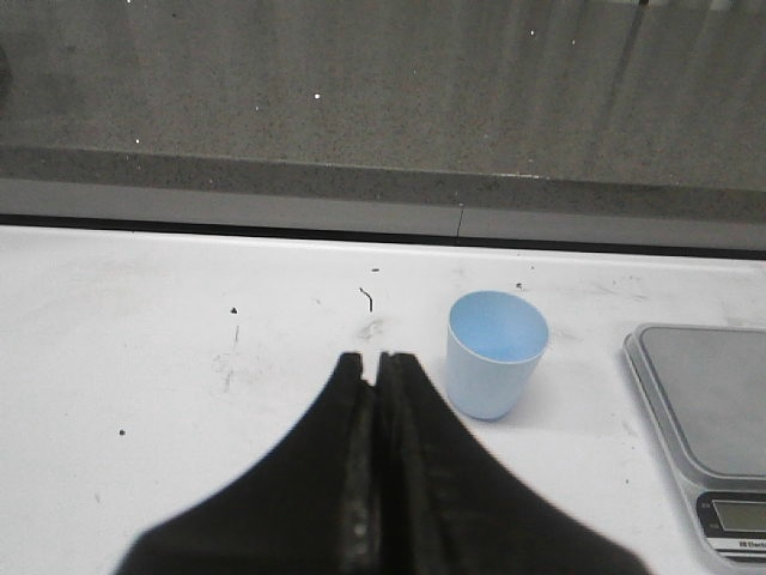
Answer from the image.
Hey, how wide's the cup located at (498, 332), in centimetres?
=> 6.9 cm
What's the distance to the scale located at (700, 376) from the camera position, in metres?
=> 0.469 m
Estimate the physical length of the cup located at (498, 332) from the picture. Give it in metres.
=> 0.099 m
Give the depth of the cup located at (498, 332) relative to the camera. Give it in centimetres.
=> 48.0 cm
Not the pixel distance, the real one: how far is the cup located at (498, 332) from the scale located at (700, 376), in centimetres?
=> 16.1 cm
